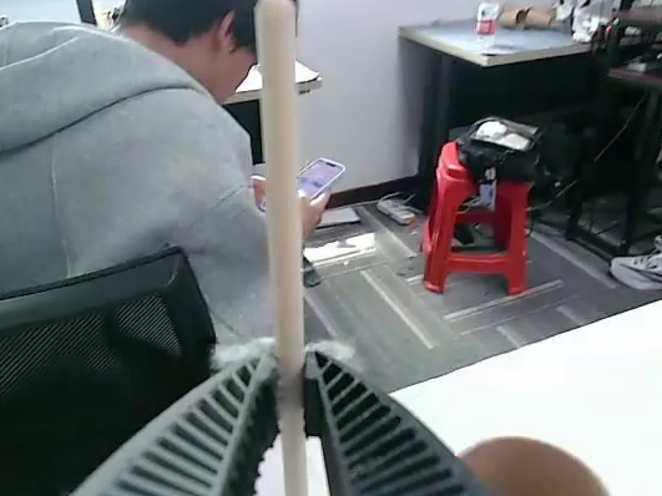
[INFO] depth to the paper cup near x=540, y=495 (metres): 0.30
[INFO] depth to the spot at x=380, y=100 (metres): 2.68
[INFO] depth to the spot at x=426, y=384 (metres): 0.58
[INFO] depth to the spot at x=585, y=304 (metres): 1.91
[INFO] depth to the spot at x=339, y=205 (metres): 2.78
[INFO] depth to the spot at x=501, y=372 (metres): 0.60
